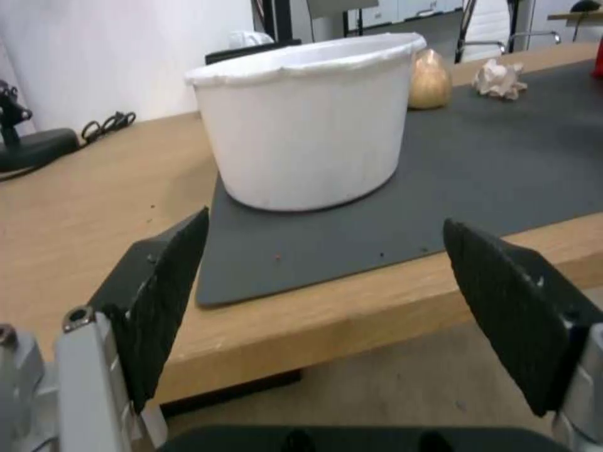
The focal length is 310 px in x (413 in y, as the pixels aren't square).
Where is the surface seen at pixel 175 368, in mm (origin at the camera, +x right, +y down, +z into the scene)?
(-70, 60, 169)

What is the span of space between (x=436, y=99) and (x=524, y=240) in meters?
0.297

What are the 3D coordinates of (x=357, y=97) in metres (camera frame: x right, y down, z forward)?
(0.040, -0.070, 0.218)

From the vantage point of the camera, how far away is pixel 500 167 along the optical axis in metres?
0.283

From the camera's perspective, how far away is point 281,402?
1.086 metres

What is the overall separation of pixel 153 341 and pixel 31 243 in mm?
301

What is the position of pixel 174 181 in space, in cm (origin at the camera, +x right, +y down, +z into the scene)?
(-15.3, -4.1, 36.9)

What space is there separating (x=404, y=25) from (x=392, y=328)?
3.062 meters

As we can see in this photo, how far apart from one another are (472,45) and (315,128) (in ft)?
8.132

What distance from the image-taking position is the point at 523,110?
40.1 centimetres

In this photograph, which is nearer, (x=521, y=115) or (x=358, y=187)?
(x=358, y=187)

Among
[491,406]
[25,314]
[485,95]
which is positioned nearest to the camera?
[25,314]

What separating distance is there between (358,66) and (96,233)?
0.864ft

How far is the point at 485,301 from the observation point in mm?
96

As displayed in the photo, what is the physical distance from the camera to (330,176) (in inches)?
9.55

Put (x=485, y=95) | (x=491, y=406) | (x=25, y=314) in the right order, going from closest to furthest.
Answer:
1. (x=25, y=314)
2. (x=485, y=95)
3. (x=491, y=406)

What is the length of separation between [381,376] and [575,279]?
1.021 metres

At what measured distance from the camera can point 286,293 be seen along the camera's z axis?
193 mm

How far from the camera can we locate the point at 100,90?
0.688 metres

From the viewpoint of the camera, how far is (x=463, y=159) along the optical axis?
309 mm

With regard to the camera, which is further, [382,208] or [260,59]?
[260,59]

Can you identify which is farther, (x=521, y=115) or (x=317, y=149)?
(x=521, y=115)

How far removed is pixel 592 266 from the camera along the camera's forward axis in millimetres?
186
